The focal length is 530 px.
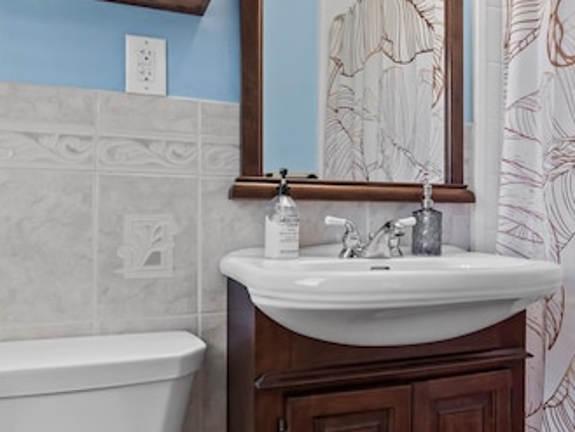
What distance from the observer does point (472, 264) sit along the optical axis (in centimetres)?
116

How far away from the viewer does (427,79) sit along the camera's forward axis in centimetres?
147

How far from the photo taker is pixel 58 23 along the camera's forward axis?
4.00 feet

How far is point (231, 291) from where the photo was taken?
1.23 metres

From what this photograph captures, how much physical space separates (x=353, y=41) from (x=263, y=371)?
2.87 feet

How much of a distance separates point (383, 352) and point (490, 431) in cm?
32

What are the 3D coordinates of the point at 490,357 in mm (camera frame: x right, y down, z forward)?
(433, 302, 1083)

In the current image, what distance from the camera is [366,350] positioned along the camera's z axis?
1.01m

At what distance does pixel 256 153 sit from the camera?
4.22 feet

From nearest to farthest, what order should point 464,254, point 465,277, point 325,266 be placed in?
point 465,277 → point 325,266 → point 464,254

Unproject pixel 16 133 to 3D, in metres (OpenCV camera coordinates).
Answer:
(-0.54, -0.17, 1.19)

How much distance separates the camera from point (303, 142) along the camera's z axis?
1.33m

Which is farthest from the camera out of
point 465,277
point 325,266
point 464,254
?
point 464,254

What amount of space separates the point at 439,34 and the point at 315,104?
0.44 meters

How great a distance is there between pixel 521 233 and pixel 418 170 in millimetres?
322

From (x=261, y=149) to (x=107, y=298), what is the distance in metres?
0.47

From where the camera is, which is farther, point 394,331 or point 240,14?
point 240,14

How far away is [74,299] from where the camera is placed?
121cm

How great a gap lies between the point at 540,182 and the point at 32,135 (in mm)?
1150

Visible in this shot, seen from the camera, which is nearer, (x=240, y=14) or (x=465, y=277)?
(x=465, y=277)

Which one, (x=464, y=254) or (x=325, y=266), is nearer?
(x=325, y=266)

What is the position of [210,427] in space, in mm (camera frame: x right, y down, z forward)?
(-168, 485, 1258)

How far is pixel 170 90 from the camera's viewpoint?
49.9 inches
